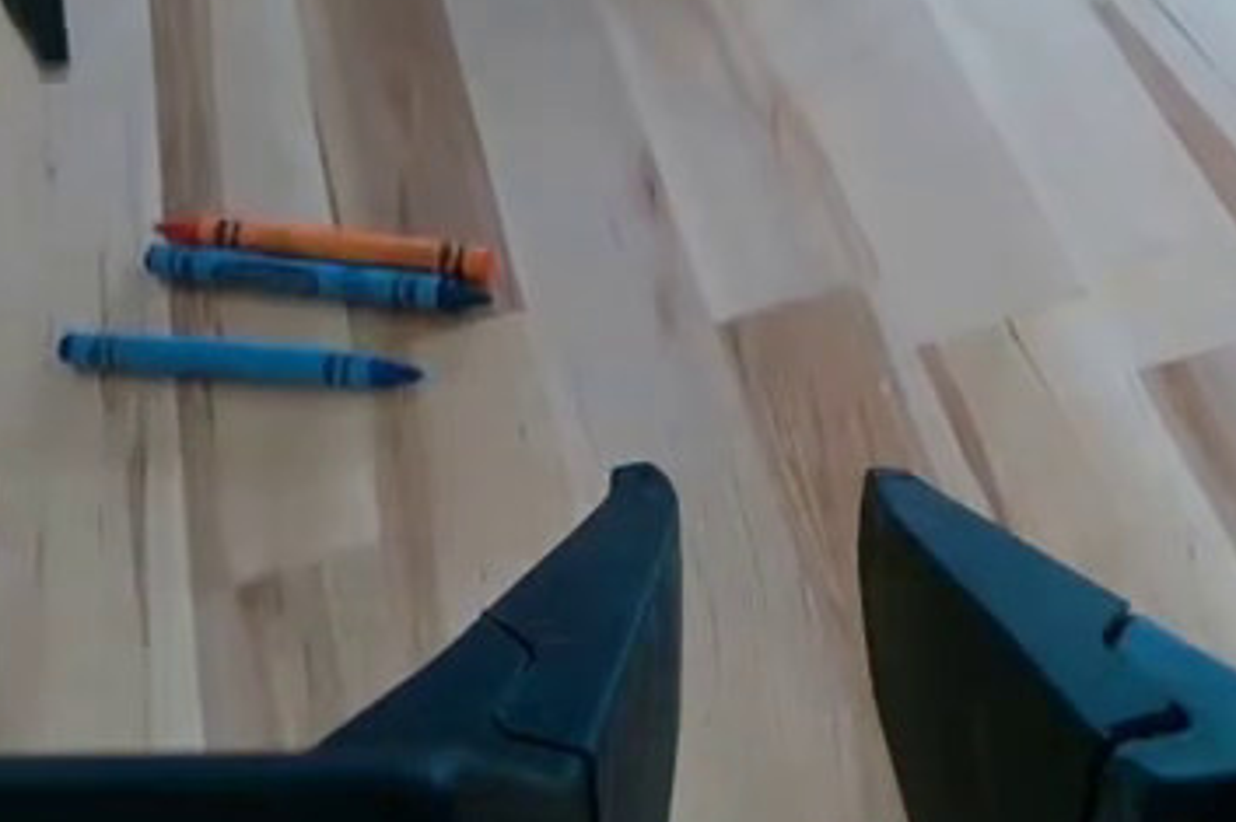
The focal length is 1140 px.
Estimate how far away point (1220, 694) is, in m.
0.064
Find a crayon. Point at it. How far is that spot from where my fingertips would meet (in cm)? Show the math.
Where the fingertips would meet: pixel (786, 516), depth ~ 10.9 cm
Crayon: pixel (106, 355), depth ~ 28.1 cm
Forward = object depth - fingertip depth = 28.1 - 10.9 = 17.2 cm
Right of the fingertips ~ -15.2 cm
Down from the fingertips ~ -1.0 cm
Straight-line distance = sqrt(forward**2 + right**2 + down**2) = sqrt(17.2**2 + (-15.2)**2 + (-1.0)**2) = 23.0 cm
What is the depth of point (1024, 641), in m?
0.070
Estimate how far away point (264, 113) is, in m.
0.324
